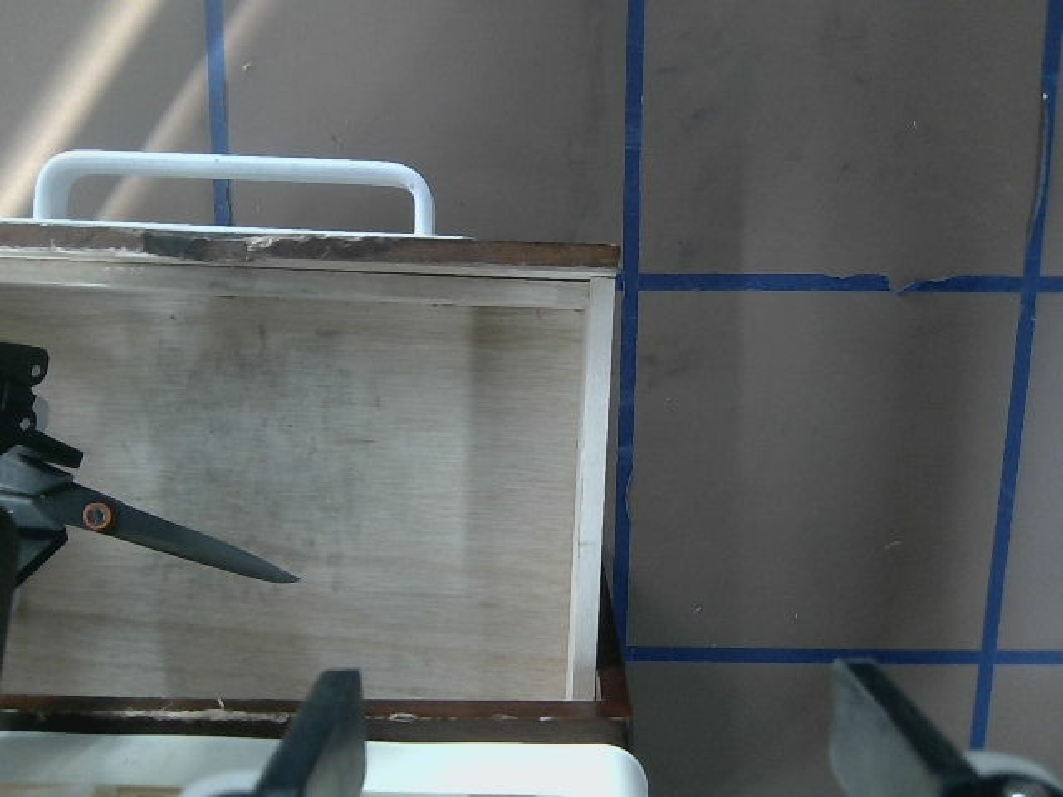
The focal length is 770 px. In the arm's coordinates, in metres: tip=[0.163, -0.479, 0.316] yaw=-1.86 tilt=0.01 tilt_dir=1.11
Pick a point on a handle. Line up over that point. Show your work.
Handle: at (75, 165)
Where the gripper would land: (572, 498)
Error right in the picture ≈ -0.200 m
Error up in the picture ≈ 0.144 m
Picture right, in the arm's axes = (cos(yaw), sin(yaw)) = (cos(-1.86), sin(-1.86)) = (-0.285, -0.958)
Picture up, in the arm's axes = (-sin(yaw), cos(yaw)) = (0.958, -0.285)
Move = error right * picture right + error up * picture up = -0.200 * (-0.285, -0.958) + 0.144 * (0.958, -0.285) = (0.195, 0.151) m
Goal = tip + move = (0.163, -0.479) + (0.195, 0.151) = (0.358, -0.328) m
Distance to move = sqrt(0.195^2 + 0.151^2) = 0.247 m
Lined up before the move (within 0.02 m)? 0.247 >= 0.02, so no
